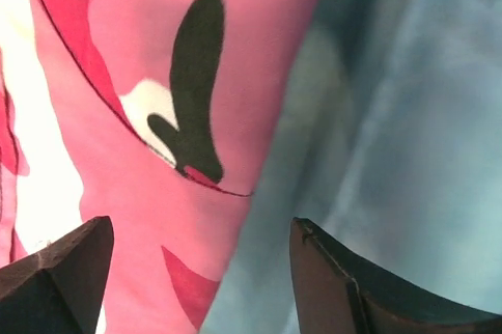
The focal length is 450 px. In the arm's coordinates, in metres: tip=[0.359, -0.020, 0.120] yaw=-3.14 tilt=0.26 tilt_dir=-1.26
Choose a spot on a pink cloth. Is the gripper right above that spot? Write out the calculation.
Pink cloth: pixel (87, 39)
Where the gripper would land: (206, 170)
Error right in the image ≈ -0.041 m
Error up in the image ≈ 0.048 m
Image right, in the arm's axes = (cos(yaw), sin(yaw)) = (cos(-3.14), sin(-3.14)) = (-1.000, -0.002)
Image up, in the arm's axes = (-sin(yaw), cos(yaw)) = (0.002, -1.000)
Move = error right × image right + error up × image up = -0.041 × (-1.000, -0.002) + 0.048 × (0.002, -1.000) = (0.041, -0.048) m
Goal = tip + move = (0.359, -0.020) + (0.041, -0.048) = (0.400, -0.068) m
Distance to move = √(0.041² + (-0.048)²) = 0.063 m
Lined up (within 0.02 m)? 0.063 ≥ 0.02, so no
